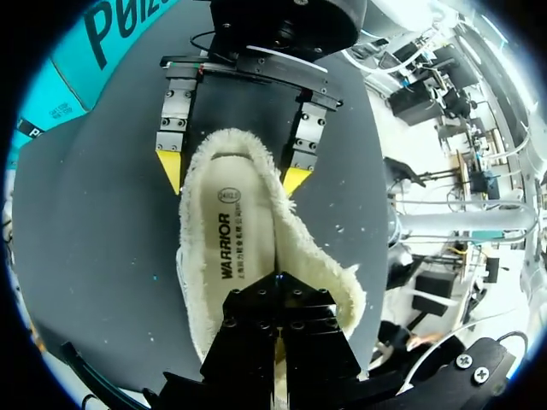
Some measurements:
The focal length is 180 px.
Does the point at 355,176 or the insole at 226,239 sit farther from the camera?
The point at 355,176

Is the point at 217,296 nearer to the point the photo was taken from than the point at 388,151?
Yep

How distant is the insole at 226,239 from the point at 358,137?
22.6 cm

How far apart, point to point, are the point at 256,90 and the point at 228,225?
15.6 cm

